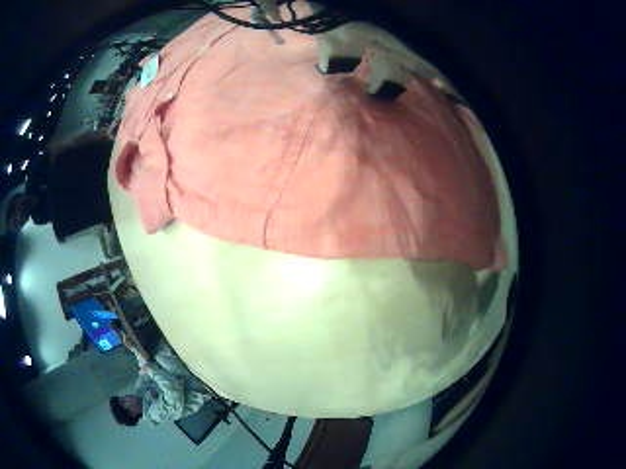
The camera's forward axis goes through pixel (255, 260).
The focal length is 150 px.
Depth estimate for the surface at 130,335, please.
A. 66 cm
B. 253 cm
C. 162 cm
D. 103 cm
A. 66 cm
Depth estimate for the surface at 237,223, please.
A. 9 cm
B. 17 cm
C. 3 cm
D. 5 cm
A. 9 cm
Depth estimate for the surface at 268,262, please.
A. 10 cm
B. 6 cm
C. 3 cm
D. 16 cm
A. 10 cm
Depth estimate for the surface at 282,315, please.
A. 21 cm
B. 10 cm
B. 10 cm
